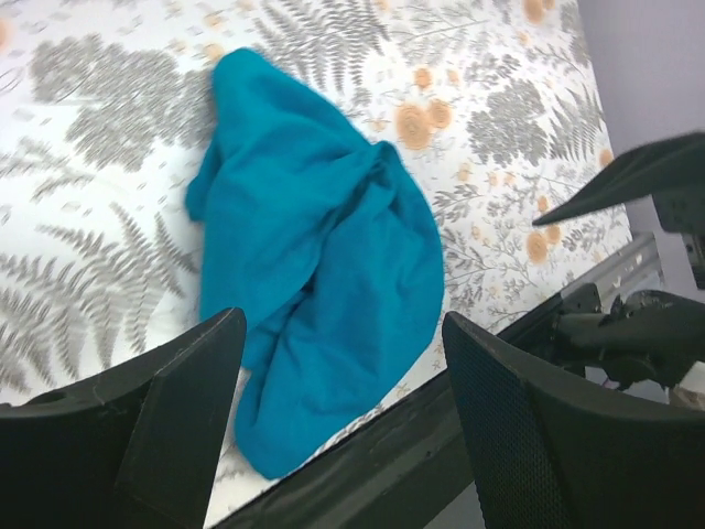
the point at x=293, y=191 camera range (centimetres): 27.7
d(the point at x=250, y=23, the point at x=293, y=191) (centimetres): 16.1
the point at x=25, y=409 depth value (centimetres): 6.4
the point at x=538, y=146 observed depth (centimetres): 52.8
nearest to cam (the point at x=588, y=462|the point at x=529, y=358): point at x=588, y=462
